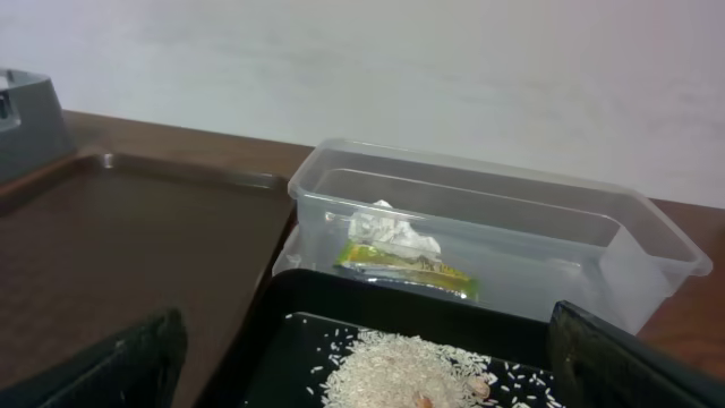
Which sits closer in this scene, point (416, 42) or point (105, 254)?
point (105, 254)

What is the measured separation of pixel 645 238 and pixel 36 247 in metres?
0.56

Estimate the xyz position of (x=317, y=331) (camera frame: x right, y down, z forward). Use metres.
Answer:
(-0.033, 0.104, 0.296)

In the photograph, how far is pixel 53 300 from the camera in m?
0.30

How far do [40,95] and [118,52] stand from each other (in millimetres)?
158

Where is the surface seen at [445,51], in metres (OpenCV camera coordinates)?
(0.123, -0.214, 0.519)

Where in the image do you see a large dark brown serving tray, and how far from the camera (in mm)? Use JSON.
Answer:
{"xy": [148, 228], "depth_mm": 390}

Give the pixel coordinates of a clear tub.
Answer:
(634, 243)

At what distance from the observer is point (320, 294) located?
0.985 feet

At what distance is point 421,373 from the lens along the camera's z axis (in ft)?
0.89

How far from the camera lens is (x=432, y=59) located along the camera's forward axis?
0.53 meters

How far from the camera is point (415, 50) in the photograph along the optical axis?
0.53 meters

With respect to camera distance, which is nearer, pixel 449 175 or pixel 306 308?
pixel 306 308

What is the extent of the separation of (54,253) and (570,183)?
0.50 m

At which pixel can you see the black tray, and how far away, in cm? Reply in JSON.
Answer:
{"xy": [284, 306], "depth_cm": 30.0}

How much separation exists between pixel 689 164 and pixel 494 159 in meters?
0.28

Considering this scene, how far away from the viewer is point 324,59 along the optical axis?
550 millimetres

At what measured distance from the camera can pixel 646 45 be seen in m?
0.48

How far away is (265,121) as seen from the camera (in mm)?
610

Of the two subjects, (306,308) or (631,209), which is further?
(631,209)

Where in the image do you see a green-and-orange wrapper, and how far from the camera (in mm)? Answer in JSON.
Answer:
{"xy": [408, 266], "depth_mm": 341}
